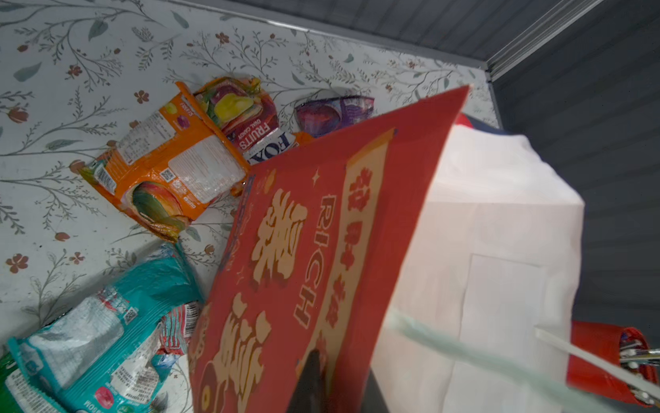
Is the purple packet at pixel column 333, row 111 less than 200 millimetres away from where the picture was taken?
No.
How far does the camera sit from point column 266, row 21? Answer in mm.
That's 452 millimetres.
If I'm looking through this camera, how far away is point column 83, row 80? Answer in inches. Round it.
Roughly 13 inches from the viewpoint.
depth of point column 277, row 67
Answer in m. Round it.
Maybe 0.44 metres.
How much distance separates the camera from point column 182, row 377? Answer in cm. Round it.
Estimated at 30 centimetres.
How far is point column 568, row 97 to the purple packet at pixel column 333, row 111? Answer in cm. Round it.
Straight line: 55 centimetres.
